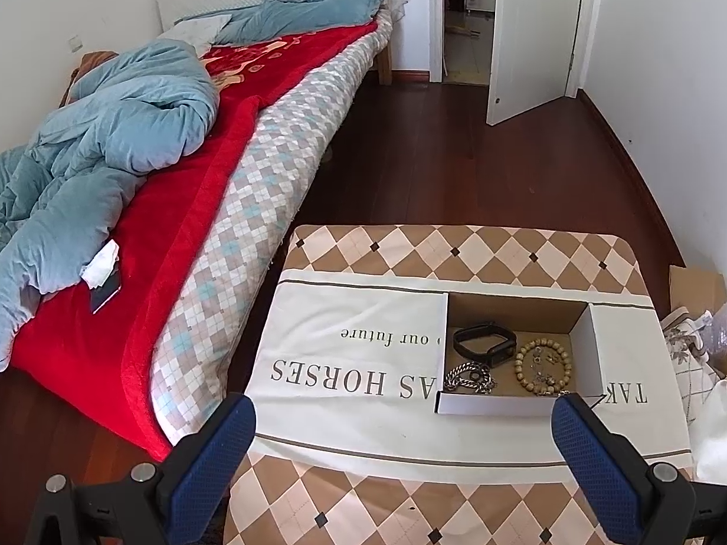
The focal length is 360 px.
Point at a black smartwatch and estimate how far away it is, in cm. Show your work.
Position in the image: (502, 351)
Edge pixels: (454, 332), (515, 353)
Size in pixels = sqrt((515 - 454)^2 + (353 - 332)^2) = 65 px
Physical size ≈ 7.8 cm
Depth = focal length * physical size / size in pixels = 360 * 7.8 / 65 = 43.2 cm
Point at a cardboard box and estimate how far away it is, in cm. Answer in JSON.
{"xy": [698, 289], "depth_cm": 73.0}
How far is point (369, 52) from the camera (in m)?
1.21
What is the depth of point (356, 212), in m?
1.28
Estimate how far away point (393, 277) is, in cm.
51.3
